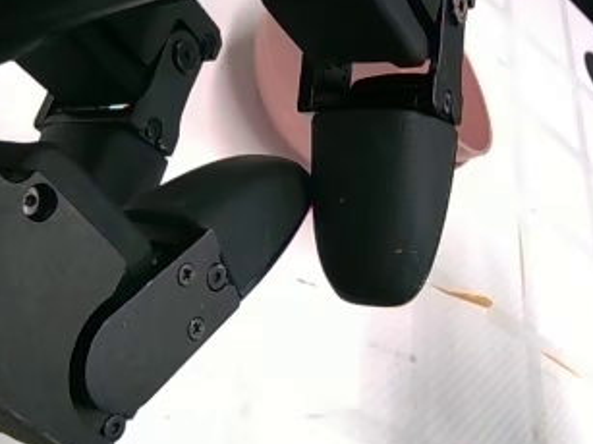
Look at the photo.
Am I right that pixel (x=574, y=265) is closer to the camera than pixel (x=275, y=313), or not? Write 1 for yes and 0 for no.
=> 0
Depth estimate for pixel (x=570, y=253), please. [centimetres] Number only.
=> 48.9
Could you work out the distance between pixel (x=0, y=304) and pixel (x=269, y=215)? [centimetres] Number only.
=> 5.3
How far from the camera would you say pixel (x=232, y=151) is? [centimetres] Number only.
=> 32.4
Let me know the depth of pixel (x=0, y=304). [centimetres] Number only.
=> 8.7
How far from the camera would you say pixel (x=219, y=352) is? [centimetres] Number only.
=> 28.3
